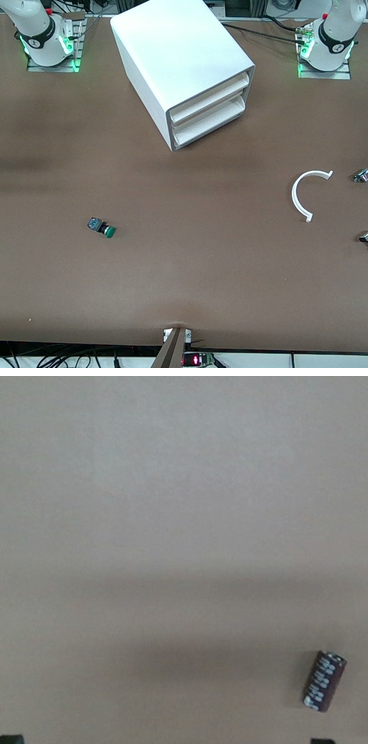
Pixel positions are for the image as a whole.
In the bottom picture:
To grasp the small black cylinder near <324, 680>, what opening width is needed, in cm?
Approximately 3.2 cm
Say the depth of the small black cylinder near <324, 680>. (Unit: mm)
Approximately 525 mm
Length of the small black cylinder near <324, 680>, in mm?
Approximately 67 mm
